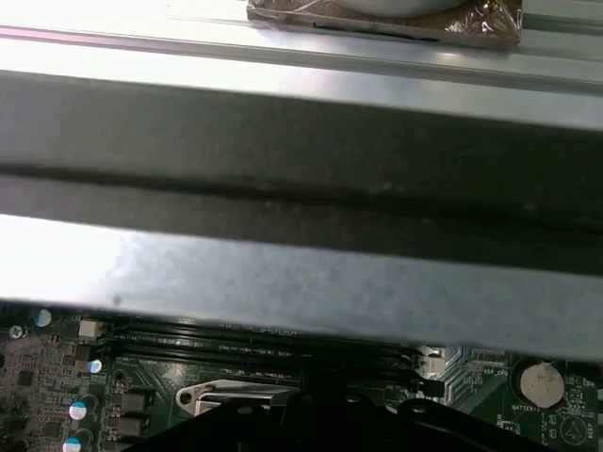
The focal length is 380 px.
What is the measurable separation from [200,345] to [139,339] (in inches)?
1.10

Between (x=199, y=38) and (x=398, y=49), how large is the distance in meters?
0.12

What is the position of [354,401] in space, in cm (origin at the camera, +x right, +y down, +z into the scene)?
(1.7, 5.1, 11.1)

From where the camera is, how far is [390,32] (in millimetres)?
217

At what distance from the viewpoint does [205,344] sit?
0.17 m

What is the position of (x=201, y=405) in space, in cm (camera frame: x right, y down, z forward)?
(-4.4, 7.8, 16.6)

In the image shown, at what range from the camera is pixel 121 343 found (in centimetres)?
17.0

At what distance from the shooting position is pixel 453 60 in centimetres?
21.8

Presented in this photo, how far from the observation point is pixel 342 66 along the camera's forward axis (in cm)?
21.8

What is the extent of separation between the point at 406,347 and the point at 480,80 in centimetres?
16.0

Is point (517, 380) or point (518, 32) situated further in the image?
point (518, 32)

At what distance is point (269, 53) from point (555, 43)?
171mm

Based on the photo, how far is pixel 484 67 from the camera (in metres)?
0.22

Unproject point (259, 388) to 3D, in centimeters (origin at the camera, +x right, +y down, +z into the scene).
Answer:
(-1.8, 7.2, 17.0)

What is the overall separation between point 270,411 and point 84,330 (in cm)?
9.5

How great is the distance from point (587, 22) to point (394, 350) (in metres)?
0.23

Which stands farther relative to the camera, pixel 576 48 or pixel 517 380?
pixel 576 48

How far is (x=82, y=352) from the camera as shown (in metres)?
0.16

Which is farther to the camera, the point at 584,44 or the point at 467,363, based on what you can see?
the point at 584,44

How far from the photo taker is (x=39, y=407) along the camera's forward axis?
0.552 feet

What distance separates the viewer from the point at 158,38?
0.709 ft
